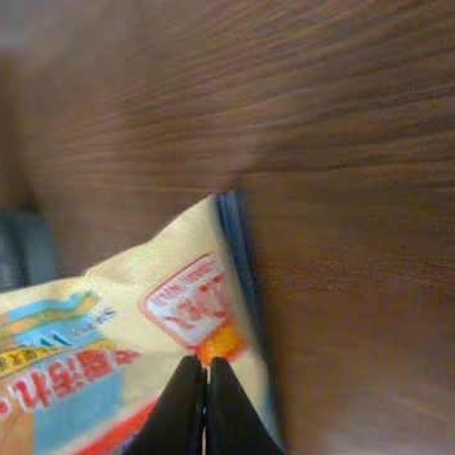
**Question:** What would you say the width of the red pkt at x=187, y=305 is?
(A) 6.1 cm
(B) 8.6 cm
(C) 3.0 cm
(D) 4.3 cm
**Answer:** (C)

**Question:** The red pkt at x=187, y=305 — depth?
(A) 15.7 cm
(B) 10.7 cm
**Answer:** (A)

